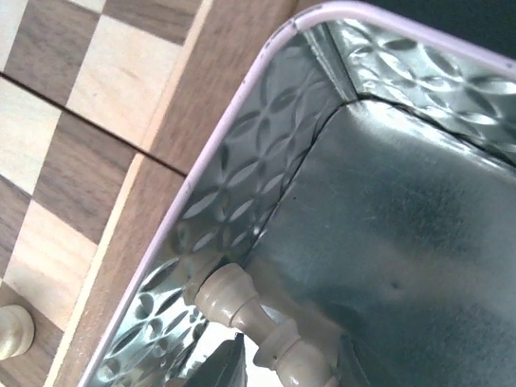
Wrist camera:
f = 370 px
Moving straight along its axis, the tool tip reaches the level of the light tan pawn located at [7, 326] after 11 millimeters.
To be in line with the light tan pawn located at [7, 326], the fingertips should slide 83 millimeters left.
